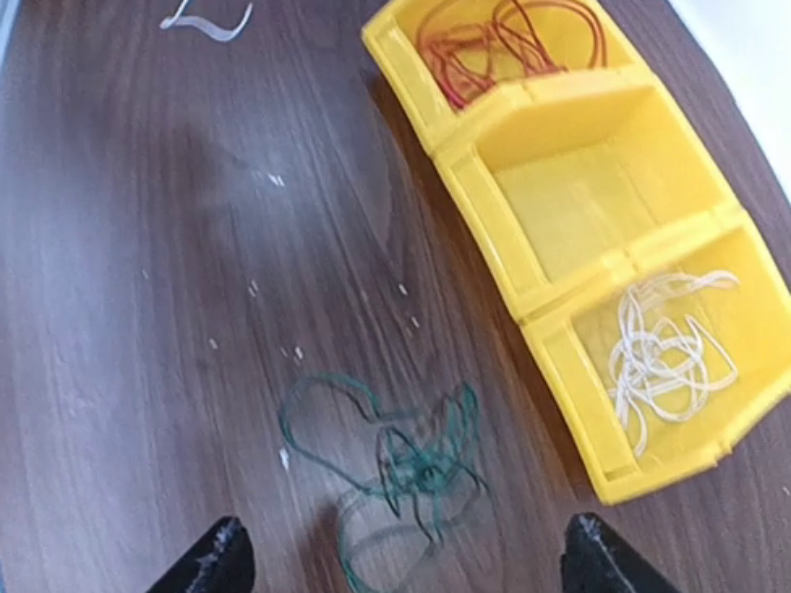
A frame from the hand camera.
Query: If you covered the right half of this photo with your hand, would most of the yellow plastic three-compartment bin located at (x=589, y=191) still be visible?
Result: no
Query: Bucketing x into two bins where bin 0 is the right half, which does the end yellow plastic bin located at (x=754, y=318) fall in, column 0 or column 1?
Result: column 0
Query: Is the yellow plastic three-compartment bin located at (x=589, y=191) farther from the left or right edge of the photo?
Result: left
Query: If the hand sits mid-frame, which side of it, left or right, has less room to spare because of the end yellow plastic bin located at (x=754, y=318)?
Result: right
